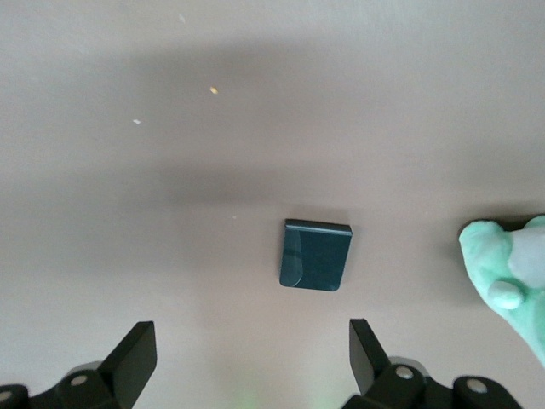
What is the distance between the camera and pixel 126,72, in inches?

11.6in

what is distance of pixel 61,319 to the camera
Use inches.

18.1in

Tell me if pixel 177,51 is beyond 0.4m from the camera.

no

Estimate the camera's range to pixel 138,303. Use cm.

43.3cm

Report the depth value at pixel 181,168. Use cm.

33.7cm

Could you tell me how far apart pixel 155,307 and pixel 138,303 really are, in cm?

2.3cm

